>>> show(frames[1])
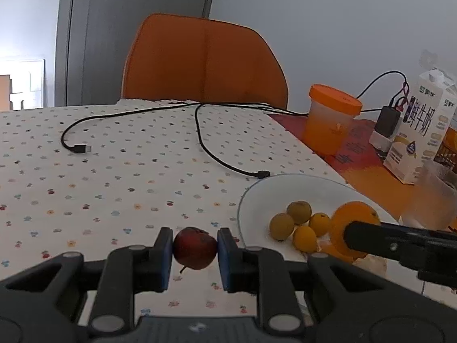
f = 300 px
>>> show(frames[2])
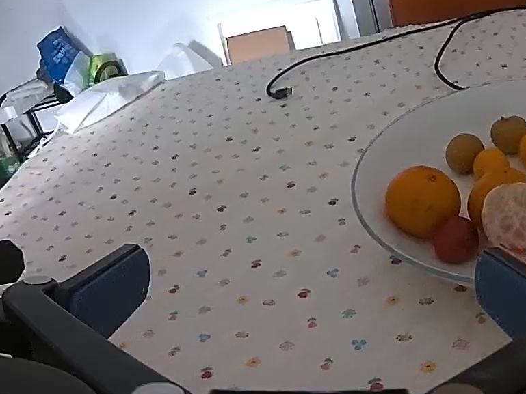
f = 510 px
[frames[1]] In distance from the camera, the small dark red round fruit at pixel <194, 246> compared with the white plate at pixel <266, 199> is closer.
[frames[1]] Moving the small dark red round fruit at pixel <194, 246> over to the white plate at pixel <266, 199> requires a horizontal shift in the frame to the right.
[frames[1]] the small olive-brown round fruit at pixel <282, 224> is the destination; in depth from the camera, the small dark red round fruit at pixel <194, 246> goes farther
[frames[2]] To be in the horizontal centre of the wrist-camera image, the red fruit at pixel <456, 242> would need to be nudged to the left.
